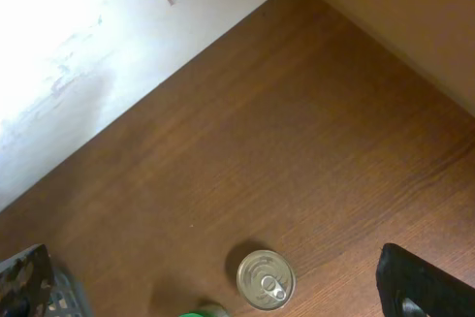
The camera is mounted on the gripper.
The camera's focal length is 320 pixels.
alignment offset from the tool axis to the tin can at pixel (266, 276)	2.5 inches to the right, 10.1 inches down.
